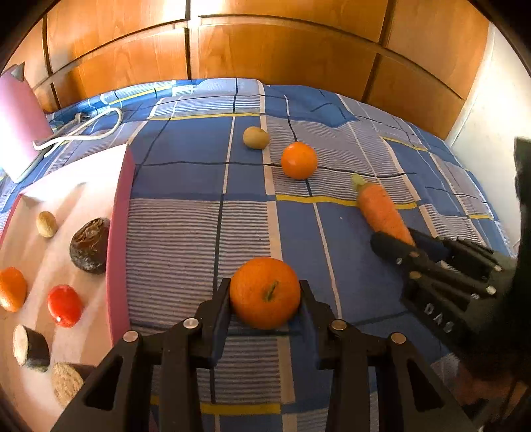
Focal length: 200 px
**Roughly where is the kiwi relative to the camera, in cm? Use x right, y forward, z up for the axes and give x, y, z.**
(-0.8, 20.1, 10.0)

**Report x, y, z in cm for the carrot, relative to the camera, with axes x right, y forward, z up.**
(10.0, 15.1, 1.8)

